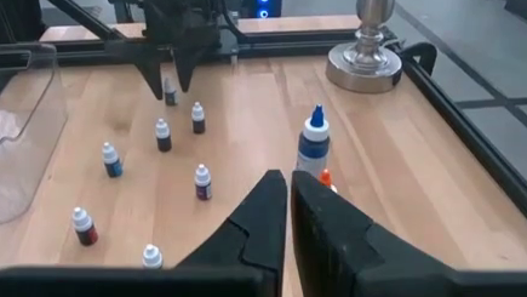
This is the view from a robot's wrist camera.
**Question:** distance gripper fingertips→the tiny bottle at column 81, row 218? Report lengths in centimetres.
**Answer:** 35.3 centimetres

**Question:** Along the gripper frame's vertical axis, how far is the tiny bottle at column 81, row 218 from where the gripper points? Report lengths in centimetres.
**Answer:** down 17.1 centimetres

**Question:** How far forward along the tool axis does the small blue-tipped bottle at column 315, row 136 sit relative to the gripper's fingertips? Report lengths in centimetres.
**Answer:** 31.0 centimetres

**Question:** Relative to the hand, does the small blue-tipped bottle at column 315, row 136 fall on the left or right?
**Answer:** right

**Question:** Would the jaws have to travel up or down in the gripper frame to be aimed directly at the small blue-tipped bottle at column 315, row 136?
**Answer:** down

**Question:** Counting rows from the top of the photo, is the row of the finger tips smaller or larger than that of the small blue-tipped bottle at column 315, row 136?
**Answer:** larger

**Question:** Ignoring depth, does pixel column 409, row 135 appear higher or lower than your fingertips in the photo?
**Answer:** higher

